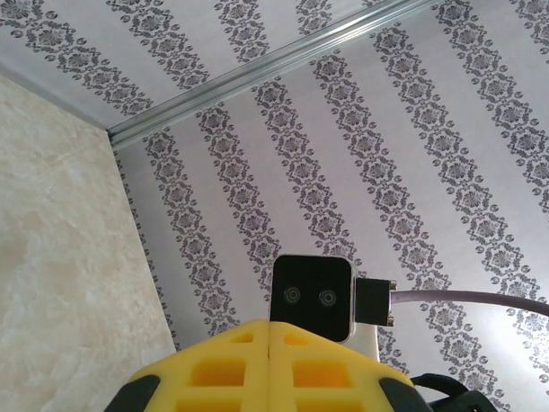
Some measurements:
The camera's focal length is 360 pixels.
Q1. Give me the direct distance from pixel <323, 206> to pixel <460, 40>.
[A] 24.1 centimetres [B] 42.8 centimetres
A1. B

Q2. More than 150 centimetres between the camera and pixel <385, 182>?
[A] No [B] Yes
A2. A

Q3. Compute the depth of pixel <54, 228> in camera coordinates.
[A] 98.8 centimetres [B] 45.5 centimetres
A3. B

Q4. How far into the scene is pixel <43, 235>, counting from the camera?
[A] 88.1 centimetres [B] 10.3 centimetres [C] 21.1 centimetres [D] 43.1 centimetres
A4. D

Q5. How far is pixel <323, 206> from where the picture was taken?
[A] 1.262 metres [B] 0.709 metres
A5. B

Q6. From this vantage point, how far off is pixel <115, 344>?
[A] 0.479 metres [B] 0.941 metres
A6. A

